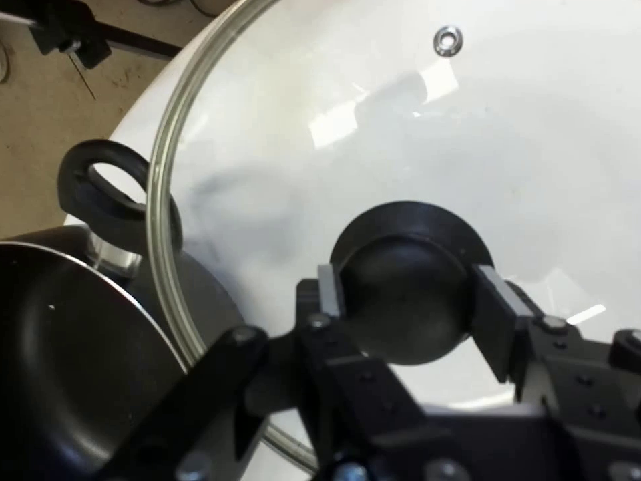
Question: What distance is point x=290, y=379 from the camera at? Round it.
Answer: 12 cm.

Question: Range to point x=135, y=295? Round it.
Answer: 27 cm.

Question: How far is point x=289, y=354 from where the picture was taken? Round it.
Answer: 12 cm.

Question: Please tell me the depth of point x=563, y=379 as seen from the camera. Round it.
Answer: 10 cm.

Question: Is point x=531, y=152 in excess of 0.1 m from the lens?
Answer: Yes.

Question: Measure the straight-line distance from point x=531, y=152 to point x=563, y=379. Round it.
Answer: 23 cm.

